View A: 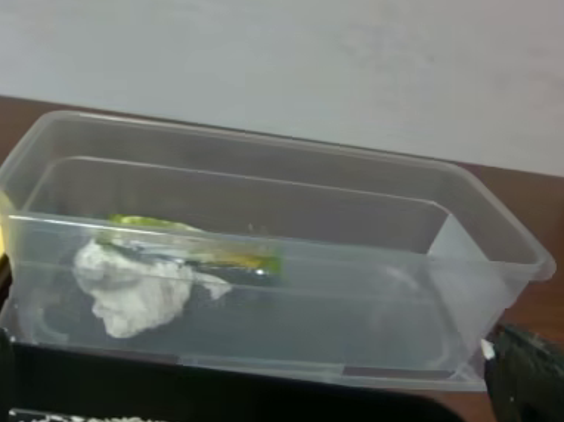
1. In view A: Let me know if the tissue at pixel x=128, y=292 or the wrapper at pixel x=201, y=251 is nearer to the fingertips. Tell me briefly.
It's the wrapper.
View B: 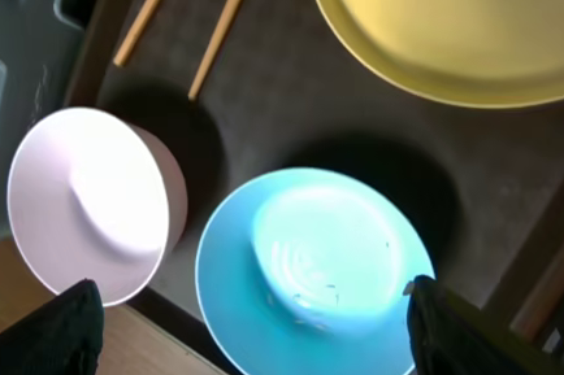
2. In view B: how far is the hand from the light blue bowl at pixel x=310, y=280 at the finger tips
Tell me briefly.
I estimate 0.165 meters.
